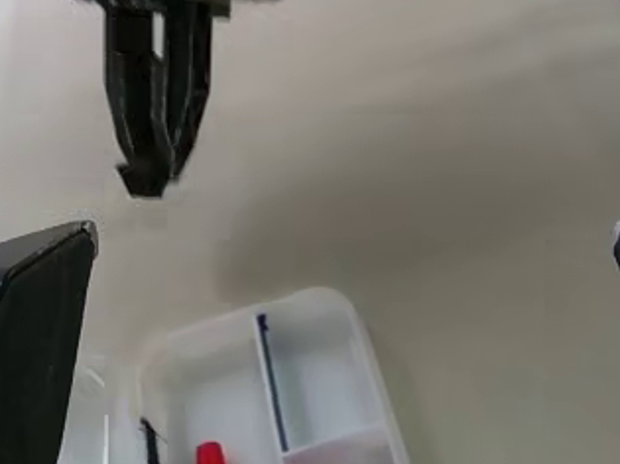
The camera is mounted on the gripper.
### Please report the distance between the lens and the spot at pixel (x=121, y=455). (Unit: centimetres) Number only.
27.5

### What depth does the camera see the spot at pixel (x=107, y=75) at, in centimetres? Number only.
29.6

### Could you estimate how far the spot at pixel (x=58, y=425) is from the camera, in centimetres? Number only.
8.7

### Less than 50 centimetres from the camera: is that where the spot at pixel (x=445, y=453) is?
yep

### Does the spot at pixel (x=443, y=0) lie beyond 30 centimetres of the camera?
yep

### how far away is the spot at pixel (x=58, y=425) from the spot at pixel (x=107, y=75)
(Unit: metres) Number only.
0.230

